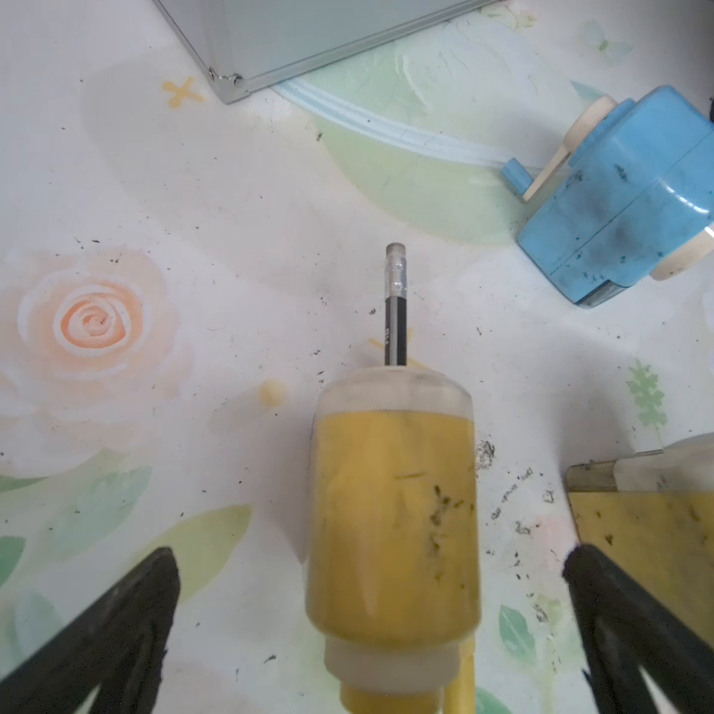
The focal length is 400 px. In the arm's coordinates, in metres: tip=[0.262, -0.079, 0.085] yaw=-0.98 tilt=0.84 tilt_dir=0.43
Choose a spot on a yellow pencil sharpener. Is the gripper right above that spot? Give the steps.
Yellow pencil sharpener: pixel (392, 525)
Going straight down, the gripper lands at: (379, 572)
Gap right in the picture: about 0.002 m
Gap up in the picture: about 0.010 m
Picture right, in the arm's axes = (cos(yaw), sin(yaw)) = (cos(-0.98), sin(-0.98)) = (0.557, -0.830)
Picture up, in the arm's axes = (-sin(yaw), cos(yaw)) = (0.830, 0.557)
Move = gap right * picture right + gap up * picture up = 0.002 * (0.557, -0.830) + 0.010 * (0.830, 0.557) = (0.009, 0.004) m
Target = tip + move = (0.262, -0.079) + (0.009, 0.004) = (0.271, -0.075) m
Length of the move = sqrt(0.009^2 + 0.004^2) = 0.010 m
Lined up (within 0.02 m)? 0.010 < 0.02, so yes
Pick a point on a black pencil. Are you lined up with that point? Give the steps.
Black pencil: pixel (395, 309)
Going straight down, the gripper lands at: (379, 572)
Gap right in the picture: about 0.009 m
Gap up in the picture: about 0.072 m
Picture right, in the arm's axes = (cos(yaw), sin(yaw)) = (cos(-0.98), sin(-0.98)) = (0.557, -0.830)
Picture up, in the arm's axes = (-sin(yaw), cos(yaw)) = (0.830, 0.557)
Move = gap right * picture right + gap up * picture up = 0.009 * (0.557, -0.830) + 0.072 * (0.830, 0.557) = (0.065, 0.033) m
Target = tip + move = (0.262, -0.079) + (0.065, 0.033) = (0.327, -0.046) m
Length of the move = sqrt(0.065^2 + 0.033^2) = 0.073 m
Lined up (within 0.02 m)? 0.073 >= 0.02, so no
